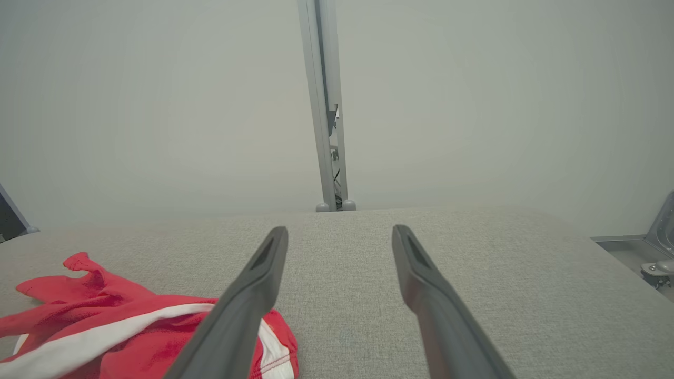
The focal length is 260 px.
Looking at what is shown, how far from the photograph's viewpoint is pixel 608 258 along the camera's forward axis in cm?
31.0

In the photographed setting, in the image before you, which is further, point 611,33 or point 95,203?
point 95,203

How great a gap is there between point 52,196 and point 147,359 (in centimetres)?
93.1

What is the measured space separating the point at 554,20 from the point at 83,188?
1263 millimetres

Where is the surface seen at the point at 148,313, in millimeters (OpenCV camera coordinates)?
(-144, 79, 195)

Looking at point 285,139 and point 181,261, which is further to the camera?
point 285,139

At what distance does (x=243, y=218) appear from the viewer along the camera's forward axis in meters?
0.459

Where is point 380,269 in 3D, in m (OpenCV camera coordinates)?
(0.052, 0.068, 0.301)

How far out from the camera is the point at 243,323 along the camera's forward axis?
6.7 cm

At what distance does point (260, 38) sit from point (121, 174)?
0.540 meters

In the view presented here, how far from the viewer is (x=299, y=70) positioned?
588 millimetres

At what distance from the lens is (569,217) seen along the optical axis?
0.739m

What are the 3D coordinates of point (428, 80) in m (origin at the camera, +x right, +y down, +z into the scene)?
(0.211, -0.301, 0.589)

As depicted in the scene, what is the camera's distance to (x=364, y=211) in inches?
17.55

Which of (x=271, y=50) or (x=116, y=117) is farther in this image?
(x=116, y=117)

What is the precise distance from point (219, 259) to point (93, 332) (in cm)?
15.9

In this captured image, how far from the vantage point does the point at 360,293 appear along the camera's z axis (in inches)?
10.70

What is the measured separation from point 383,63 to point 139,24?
0.542 metres

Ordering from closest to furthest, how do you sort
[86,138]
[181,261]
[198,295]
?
[198,295] < [181,261] < [86,138]

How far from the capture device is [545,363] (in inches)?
7.74

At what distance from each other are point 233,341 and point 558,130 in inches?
32.96

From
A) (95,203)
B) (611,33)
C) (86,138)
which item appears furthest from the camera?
(95,203)

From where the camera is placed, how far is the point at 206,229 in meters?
0.426
